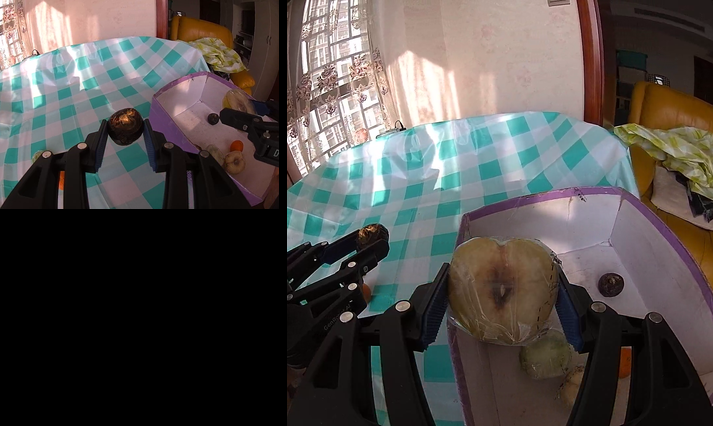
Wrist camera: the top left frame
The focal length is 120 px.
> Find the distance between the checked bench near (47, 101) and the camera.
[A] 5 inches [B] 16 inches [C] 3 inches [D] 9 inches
[B] 16 inches
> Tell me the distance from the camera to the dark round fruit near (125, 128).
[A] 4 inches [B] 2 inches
[A] 4 inches
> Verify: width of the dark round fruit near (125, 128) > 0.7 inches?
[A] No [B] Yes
[B] Yes
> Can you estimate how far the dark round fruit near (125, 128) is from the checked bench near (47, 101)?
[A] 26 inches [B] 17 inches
[B] 17 inches
